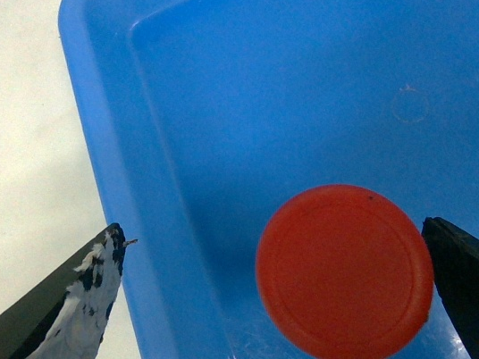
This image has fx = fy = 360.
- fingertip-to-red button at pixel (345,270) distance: 26 mm.
